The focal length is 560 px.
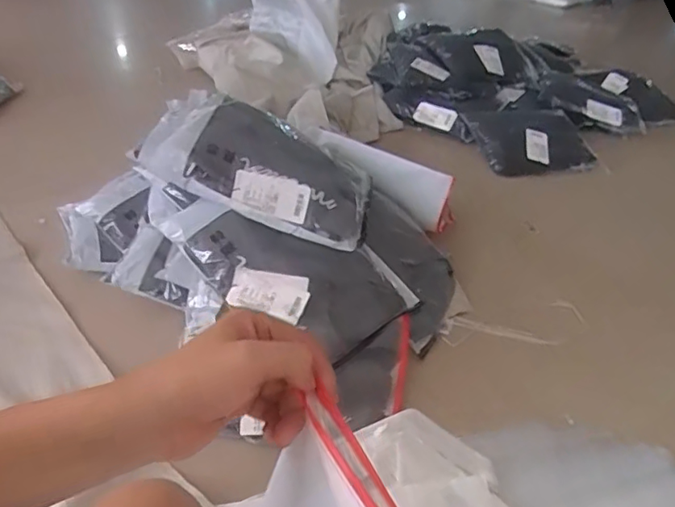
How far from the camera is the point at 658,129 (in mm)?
1888

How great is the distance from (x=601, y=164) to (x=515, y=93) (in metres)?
0.438

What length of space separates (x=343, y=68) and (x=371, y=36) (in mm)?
293

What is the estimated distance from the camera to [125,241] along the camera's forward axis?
1.045 meters

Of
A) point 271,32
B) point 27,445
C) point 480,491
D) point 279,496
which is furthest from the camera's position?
point 271,32

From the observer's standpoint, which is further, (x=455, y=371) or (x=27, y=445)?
(x=455, y=371)

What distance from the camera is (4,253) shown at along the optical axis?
3.548ft

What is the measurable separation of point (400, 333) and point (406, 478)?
258 millimetres

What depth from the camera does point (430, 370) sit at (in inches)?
37.01

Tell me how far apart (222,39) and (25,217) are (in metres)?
1.116

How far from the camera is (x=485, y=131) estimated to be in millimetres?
1652

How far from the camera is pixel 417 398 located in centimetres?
88.2

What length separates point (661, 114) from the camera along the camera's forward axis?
2.256 metres

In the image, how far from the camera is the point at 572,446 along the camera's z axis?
2.697 ft

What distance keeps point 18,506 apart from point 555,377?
2.754 feet

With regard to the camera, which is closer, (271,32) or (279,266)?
(279,266)

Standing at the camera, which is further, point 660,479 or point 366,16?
point 366,16

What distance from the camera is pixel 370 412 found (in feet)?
2.679

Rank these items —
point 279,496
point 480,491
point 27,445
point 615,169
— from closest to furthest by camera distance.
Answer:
point 27,445 < point 279,496 < point 480,491 < point 615,169

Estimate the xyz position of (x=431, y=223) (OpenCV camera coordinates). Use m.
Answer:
(0.195, -0.063, 1.169)

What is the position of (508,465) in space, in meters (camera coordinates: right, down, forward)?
(0.245, 0.304, 0.805)

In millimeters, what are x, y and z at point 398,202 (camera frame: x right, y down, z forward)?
(126, -105, 1151)

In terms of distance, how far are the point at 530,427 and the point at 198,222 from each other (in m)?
0.610
